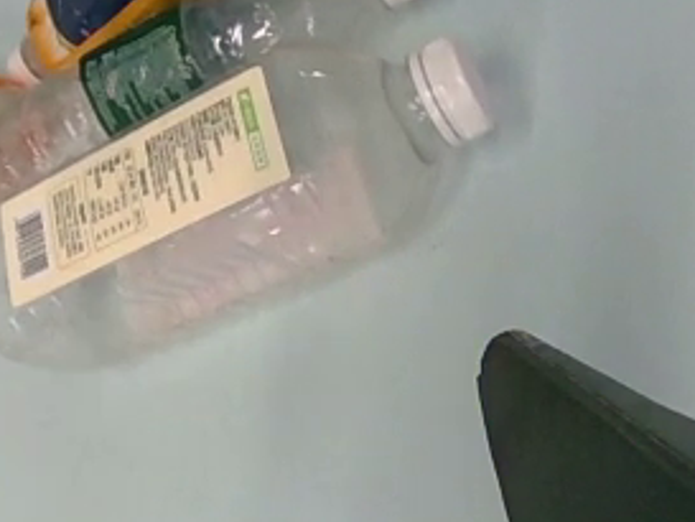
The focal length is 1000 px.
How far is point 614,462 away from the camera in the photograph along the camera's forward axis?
0.349ft

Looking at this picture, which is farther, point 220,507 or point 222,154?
point 220,507

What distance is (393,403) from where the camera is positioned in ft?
1.355

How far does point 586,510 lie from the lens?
0.374ft

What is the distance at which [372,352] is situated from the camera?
0.421 m

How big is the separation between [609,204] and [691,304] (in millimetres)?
48

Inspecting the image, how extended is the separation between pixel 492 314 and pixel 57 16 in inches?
9.87

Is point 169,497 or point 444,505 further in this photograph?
point 169,497

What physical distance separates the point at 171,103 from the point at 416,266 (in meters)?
0.126

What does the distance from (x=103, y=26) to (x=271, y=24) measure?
0.307ft

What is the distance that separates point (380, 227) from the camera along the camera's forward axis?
1.337ft

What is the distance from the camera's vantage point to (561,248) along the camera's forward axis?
39.9cm

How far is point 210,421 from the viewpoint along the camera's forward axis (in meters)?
0.447

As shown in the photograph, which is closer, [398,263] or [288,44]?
[288,44]

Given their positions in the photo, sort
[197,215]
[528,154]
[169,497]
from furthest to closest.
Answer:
[169,497]
[528,154]
[197,215]

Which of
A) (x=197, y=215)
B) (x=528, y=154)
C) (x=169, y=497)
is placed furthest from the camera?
(x=169, y=497)

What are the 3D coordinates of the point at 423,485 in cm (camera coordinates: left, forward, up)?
(-2.9, 40.0, -8.7)

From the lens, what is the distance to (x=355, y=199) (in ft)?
1.265

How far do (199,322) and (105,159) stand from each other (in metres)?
0.096

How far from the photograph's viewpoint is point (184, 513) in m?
0.442

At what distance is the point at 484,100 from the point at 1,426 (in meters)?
0.296

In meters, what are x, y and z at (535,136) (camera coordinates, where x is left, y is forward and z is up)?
(-0.074, 0.414, 0.050)

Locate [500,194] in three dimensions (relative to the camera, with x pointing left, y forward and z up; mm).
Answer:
(-60, 414, 27)
